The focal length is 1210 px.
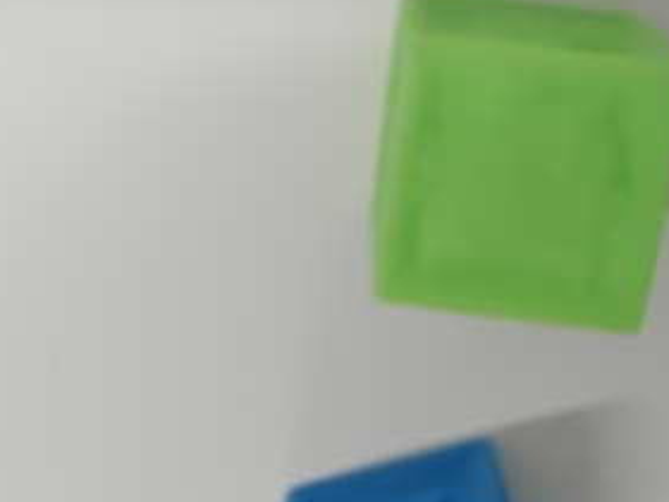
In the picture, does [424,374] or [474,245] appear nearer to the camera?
[474,245]

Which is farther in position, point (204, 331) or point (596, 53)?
point (204, 331)

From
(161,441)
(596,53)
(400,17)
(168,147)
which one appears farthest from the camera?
(161,441)

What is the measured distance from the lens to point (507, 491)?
31.1 cm

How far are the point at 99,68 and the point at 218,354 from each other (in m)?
0.076

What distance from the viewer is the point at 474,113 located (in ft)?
0.753

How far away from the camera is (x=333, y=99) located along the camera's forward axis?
0.917ft

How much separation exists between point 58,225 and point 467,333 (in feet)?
0.334

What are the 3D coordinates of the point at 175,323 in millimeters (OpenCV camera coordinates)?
(-39, 18, 299)

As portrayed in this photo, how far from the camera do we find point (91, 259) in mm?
295

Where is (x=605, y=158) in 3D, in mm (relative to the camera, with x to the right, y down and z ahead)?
(52, -18, 232)

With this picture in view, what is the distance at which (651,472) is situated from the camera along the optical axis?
30.8cm

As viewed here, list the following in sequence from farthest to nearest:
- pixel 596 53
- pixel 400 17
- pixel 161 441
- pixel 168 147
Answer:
pixel 161 441
pixel 168 147
pixel 400 17
pixel 596 53

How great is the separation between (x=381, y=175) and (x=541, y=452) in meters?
0.086

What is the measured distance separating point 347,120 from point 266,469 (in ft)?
0.303

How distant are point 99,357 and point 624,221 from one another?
13.6 cm

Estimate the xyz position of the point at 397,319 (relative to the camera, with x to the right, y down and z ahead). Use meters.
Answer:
(0.015, 0.017, 0.297)

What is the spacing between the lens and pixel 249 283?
295 millimetres

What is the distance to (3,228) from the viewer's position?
0.293 metres

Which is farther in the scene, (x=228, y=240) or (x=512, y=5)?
(x=228, y=240)

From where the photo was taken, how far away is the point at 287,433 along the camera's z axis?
1.010ft

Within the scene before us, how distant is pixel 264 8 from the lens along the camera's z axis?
0.273 m
